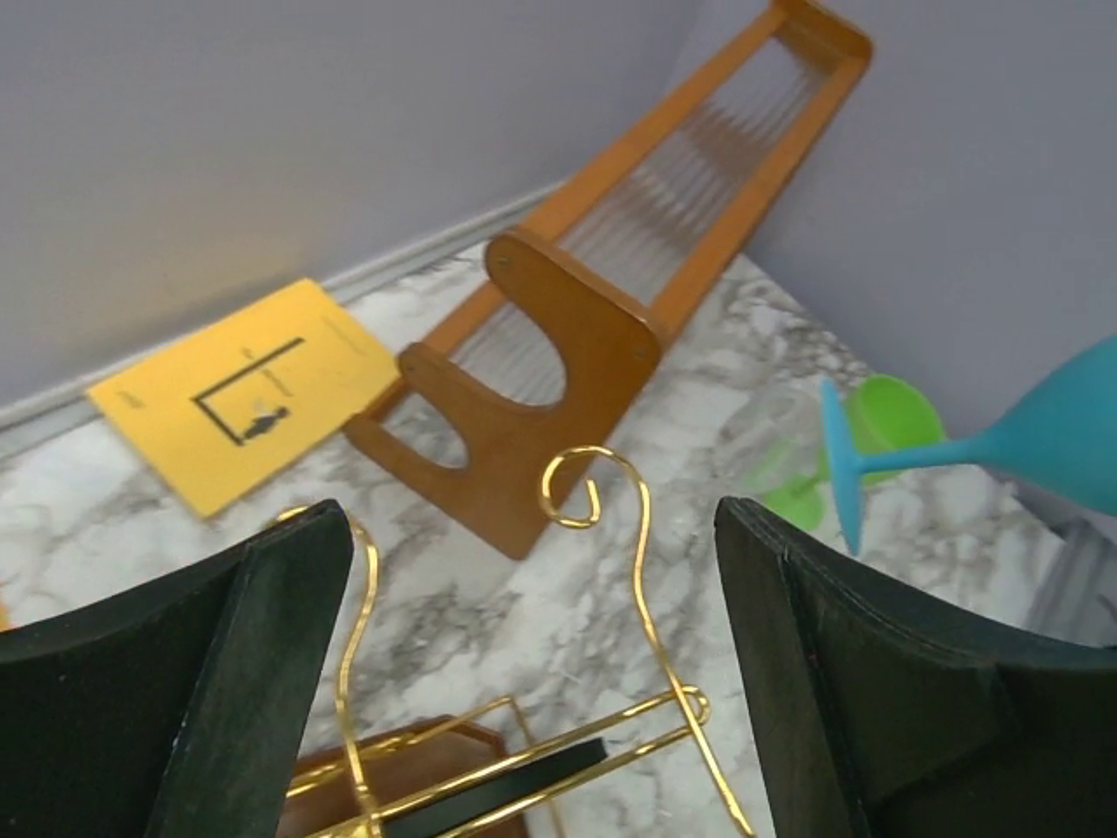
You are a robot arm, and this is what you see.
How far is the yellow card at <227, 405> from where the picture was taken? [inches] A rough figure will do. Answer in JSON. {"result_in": 22}
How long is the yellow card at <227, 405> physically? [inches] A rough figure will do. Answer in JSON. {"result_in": 8}
